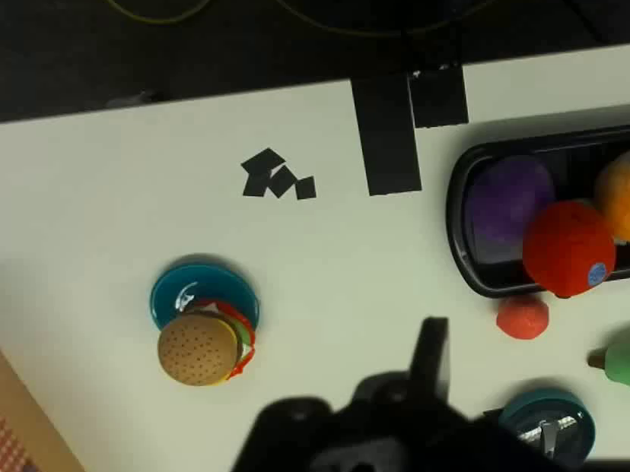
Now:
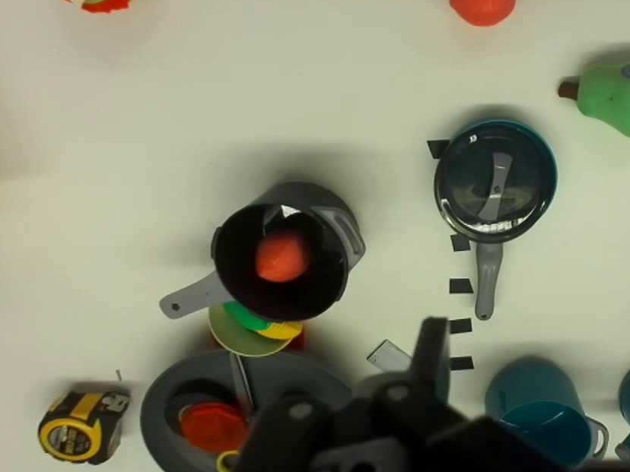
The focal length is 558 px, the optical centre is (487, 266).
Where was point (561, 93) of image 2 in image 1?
[590, 363]
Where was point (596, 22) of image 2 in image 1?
[613, 311]
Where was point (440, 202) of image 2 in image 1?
hidden
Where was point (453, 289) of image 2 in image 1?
out of view
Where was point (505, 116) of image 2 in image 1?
[547, 388]
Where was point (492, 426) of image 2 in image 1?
on the gripper
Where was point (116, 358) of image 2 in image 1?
out of view
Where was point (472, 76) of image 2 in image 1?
[517, 362]
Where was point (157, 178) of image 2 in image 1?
out of view
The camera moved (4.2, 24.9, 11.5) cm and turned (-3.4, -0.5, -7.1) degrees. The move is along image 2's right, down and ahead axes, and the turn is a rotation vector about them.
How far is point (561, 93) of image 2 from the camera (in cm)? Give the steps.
In image 1: (590, 363)
Lens distortion: small
Corrected for the turn = (590, 363) rotated by (3.4, 0.5, 7.1) degrees = (583, 342)
Parallax in y = 342 - 93 = 249 px
Pixels from centre = 342 - 266 = 76 px
Depth = (focal length × move down - pixels from centre × move ahead) / parallax = (558 × 24.9 - 76 × 11.5) / 249 = (13894.2 - 874) / 249 = 13020.2 / 249 = 52.3 cm
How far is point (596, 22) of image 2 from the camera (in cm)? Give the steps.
In image 1: (613, 311)
Lens distortion: small
Corrected for the turn = (613, 311) rotated by (3.4, 0.5, 7.1) degrees = (613, 293)
Parallax in y = 293 - 22 = 271 px
Pixels from centre = 293 - 266 = 27 px
Depth = (focal length × move down - pixels from centre × move ahead) / parallax = (558 × 24.9 - 27 × 11.5) / 271 = (13894.2 - 310.5) / 271 = 13583.7 / 271 = 50.1 cm
